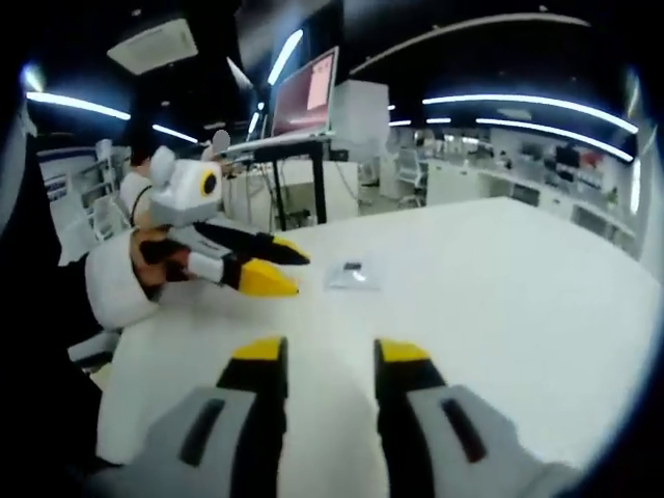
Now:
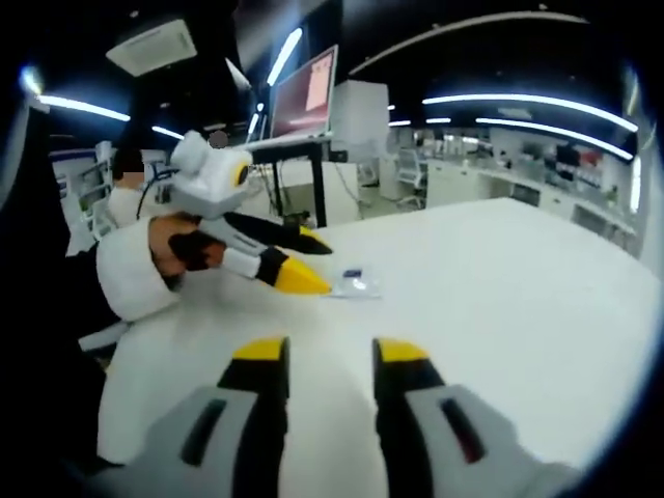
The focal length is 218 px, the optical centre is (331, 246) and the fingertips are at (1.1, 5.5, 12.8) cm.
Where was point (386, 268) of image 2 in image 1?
[385, 263]
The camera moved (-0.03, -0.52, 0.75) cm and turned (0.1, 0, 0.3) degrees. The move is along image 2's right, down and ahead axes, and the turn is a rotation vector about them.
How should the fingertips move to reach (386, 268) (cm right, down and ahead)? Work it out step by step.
In image 1: (385, 263)
Lens distortion: small
Corrected for the turn = (385, 263) rotated by (-0.1, 0, -0.3) degrees = (385, 263)
Disparity in y = 263 − 268 = -5 px, too small to triangulate
Depth by eye ≈ 27.4 cm
Right of the camera ≈ 7.1 cm
Down from the camera ≈ 2.8 cm
Offset = (right, down, depth) − fingertips = (7.1, 2.8, 27.4) − (1.1, 5.5, 12.8) = (6.0, -2.7, 14.6) cm
Between the fingers? no
